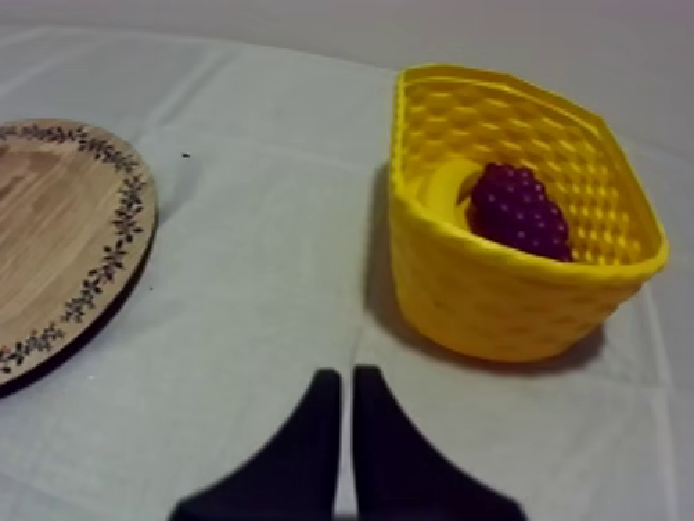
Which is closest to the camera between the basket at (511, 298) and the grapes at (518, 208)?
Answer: the basket
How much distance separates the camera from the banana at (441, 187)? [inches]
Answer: 16.5 in
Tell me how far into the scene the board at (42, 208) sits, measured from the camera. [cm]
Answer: 37.2 cm
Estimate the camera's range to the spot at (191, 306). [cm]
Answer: 33.5 cm
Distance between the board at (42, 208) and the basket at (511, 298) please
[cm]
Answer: 34.5 cm
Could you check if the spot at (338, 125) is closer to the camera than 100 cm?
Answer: yes
